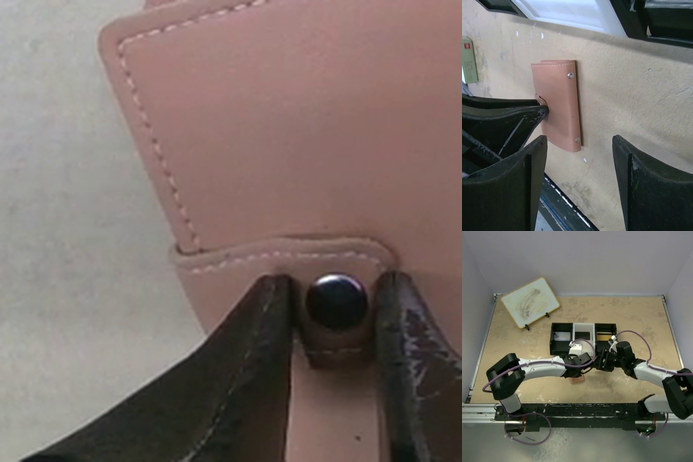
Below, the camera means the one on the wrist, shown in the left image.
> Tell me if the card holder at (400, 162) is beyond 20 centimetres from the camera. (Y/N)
N
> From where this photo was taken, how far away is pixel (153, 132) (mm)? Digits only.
147
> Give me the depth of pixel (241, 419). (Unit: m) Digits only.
0.089
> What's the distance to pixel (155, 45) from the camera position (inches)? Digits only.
5.6
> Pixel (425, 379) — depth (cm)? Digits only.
9.6
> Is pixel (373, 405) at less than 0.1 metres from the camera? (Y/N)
N
